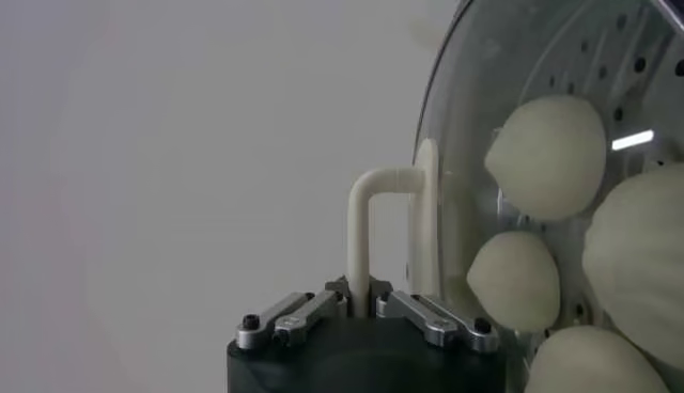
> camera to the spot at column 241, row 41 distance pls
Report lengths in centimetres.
It's roughly 61.4 centimetres from the lens.
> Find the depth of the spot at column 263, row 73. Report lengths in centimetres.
Its depth is about 59.8 centimetres.
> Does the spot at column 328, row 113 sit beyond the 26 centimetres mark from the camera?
Yes.
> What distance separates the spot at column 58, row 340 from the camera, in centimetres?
51.9 centimetres, roughly.
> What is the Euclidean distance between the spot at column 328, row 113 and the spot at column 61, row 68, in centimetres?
~46.7 centimetres
